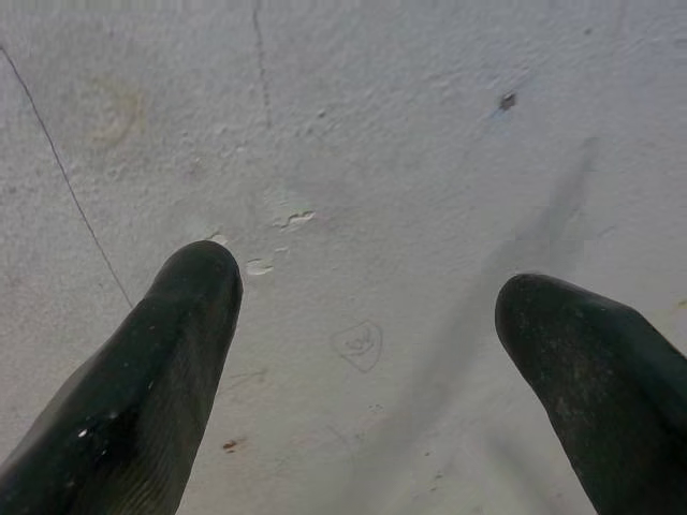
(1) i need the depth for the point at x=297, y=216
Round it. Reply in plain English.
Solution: The camera is separated from the point at x=297, y=216 by 0.19 meters.
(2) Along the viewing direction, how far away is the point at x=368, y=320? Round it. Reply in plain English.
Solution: The camera is separated from the point at x=368, y=320 by 0.24 meters.
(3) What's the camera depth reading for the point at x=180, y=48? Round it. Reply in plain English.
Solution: Seen from the camera, the point at x=180, y=48 lies at a depth of 0.15 meters.
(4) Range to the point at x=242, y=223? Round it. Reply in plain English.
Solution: From the lens, the point at x=242, y=223 is about 0.19 meters away.
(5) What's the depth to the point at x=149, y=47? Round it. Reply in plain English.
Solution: In camera coordinates, the point at x=149, y=47 has a depth of 0.14 meters.
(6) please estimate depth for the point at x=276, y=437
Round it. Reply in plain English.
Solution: Looking through the camera, the point at x=276, y=437 is about 0.27 meters away.
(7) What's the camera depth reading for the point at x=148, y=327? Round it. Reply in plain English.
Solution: The point at x=148, y=327 sits 0.07 meters from the camera.
